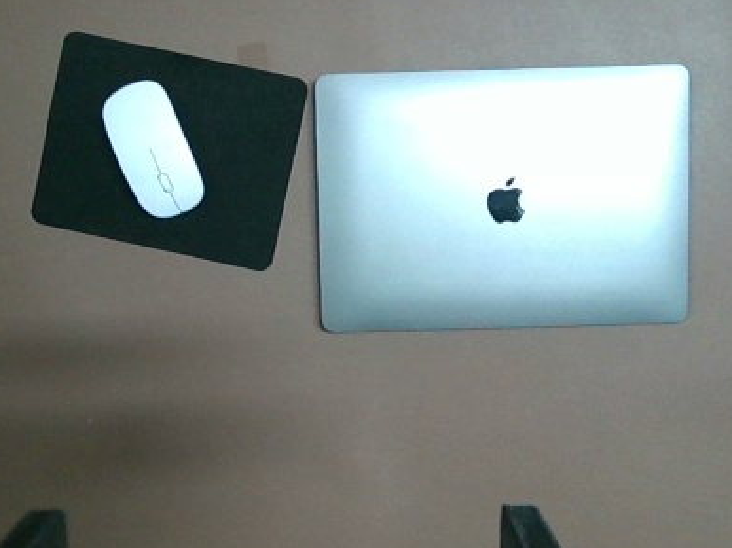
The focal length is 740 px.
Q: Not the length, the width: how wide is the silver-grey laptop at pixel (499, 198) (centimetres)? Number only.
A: 20.9
